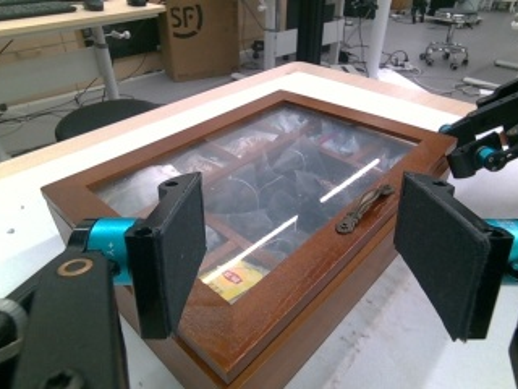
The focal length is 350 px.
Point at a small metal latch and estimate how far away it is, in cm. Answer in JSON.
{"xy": [345, 227], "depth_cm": 21.4}
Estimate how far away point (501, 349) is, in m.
0.217
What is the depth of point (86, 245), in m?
0.084
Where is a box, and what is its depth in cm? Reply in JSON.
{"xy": [198, 21], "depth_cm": 244.1}
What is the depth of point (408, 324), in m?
0.229
